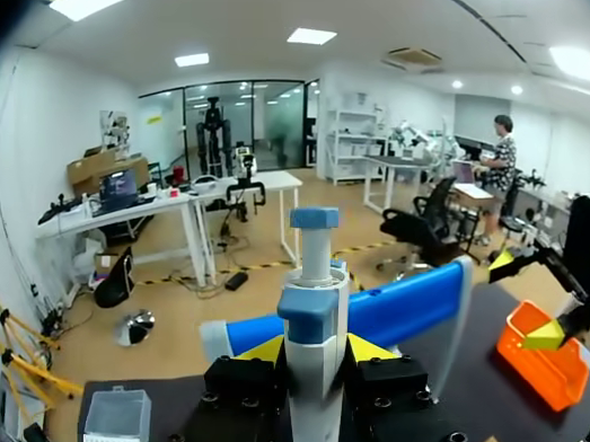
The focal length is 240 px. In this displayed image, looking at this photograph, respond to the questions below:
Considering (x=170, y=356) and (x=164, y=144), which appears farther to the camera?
(x=164, y=144)

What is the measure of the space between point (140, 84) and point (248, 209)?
415.2cm

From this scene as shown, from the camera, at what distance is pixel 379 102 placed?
4.353 meters

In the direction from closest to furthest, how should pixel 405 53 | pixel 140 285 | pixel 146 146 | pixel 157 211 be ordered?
1. pixel 157 211
2. pixel 140 285
3. pixel 405 53
4. pixel 146 146

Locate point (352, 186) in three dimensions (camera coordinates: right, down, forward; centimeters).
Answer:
(108.3, -66.7, 444.6)

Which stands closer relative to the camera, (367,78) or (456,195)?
(456,195)

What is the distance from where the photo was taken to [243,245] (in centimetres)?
242.5

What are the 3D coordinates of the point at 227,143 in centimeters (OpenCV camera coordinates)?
(-85.9, -98.7, 284.4)

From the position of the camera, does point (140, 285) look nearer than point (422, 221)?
No

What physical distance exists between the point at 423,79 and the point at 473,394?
561.4 centimetres

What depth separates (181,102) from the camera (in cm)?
450.5

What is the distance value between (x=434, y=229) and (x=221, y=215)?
2620 mm

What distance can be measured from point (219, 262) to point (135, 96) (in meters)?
4.718

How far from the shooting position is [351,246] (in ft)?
7.729

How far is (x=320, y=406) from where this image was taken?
8.3cm

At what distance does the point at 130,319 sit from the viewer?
1.329 m

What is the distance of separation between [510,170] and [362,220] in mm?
1931

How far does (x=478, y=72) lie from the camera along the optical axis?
2.483 m

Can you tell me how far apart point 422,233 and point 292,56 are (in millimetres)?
4238

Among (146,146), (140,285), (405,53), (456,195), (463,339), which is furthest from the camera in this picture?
(146,146)

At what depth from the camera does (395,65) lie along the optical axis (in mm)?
3532

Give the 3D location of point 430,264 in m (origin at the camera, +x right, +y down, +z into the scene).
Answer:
(1.265, 0.385, 1.964)

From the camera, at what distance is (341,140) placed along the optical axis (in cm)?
433.6
